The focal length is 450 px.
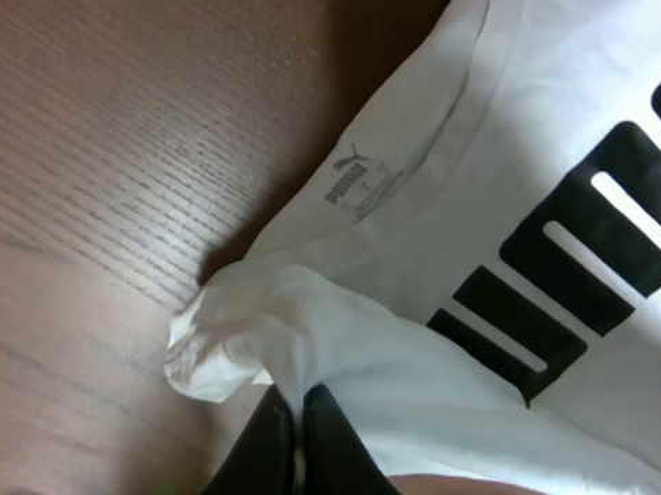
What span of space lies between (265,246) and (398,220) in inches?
2.49

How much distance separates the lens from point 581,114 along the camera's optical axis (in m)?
0.199

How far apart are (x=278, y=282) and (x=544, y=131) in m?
0.134

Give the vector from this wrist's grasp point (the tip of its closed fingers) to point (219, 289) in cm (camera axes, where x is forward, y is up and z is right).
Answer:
(11.3, 1.4, -4.5)

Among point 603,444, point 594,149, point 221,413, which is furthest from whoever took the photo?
point 603,444

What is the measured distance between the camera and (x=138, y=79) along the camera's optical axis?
0.578 ft

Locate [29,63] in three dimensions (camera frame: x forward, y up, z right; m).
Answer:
(0.170, 0.074, -0.121)

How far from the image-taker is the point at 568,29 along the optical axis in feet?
0.604

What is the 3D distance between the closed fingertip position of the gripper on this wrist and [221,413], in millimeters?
175

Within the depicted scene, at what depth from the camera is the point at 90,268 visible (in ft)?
0.681

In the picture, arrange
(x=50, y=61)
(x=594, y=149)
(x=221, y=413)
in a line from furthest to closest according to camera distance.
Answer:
(x=221, y=413) > (x=594, y=149) > (x=50, y=61)

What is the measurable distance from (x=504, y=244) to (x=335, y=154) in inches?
3.66

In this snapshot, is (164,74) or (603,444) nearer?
(164,74)

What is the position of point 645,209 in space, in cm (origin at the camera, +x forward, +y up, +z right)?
(21.9, 1.8, 14.8)

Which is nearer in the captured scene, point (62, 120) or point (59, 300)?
point (62, 120)

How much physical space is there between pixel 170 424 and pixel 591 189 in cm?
25.1

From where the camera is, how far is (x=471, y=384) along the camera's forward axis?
238mm

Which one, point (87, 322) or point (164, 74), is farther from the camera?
point (87, 322)

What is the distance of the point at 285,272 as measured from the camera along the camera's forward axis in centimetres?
20.7

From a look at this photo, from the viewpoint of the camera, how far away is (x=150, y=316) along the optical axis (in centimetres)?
22.1

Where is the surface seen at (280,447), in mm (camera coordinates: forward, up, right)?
(68, -31, -8)

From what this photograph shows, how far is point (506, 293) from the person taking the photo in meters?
0.231

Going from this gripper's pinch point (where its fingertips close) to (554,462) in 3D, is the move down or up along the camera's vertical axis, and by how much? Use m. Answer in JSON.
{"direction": "down", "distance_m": 0.091}

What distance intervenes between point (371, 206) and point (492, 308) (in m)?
0.086

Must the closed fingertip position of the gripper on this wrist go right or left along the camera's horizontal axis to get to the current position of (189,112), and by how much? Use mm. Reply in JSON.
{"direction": "left", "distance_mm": 51}

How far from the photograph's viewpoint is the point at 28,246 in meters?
0.200

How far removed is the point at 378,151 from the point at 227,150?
0.212ft
